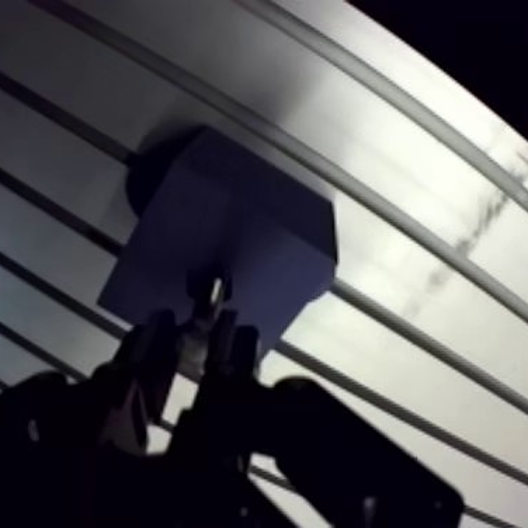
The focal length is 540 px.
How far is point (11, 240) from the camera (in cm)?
28.7
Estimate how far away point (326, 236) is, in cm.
22.5
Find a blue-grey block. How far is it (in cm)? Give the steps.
Pixel: (231, 215)
Endpoints: (139, 217), (335, 266)
Apparent size = √((335 - 139)² + (266 - 217)²) = 202 px
Physical size ≈ 7.9 cm
Distance = focal length × physical size / apparent size = 540 × 7.9 / 202 = 21.1 cm
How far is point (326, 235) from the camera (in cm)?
22.5
